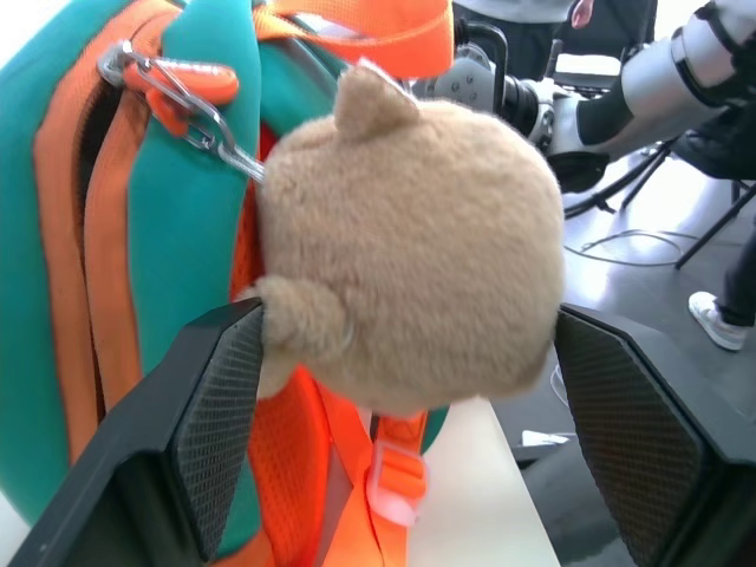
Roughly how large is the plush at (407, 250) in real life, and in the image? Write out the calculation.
True size: about 7.0 cm
Edges: (387, 413), (427, 101)
Apparent size = sqrt((427 - 387)^2 + (413 - 101)^2) = 315 px
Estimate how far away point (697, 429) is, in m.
0.061
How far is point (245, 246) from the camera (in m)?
0.106
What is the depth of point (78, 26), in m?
0.113
